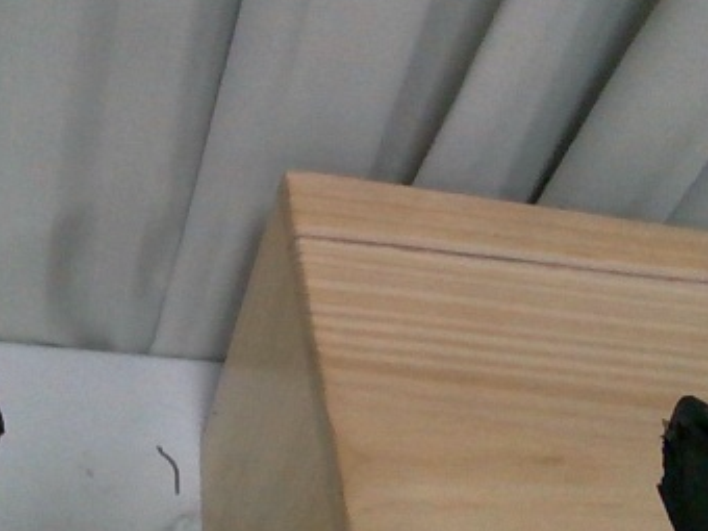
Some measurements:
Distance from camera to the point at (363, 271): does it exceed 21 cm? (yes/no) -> yes
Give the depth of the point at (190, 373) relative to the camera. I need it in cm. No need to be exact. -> 55 cm
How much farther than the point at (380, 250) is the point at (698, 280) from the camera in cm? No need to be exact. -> 6 cm
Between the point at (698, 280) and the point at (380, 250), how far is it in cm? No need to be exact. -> 16 cm
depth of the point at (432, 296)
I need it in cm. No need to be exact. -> 34 cm
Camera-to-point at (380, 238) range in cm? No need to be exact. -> 36 cm
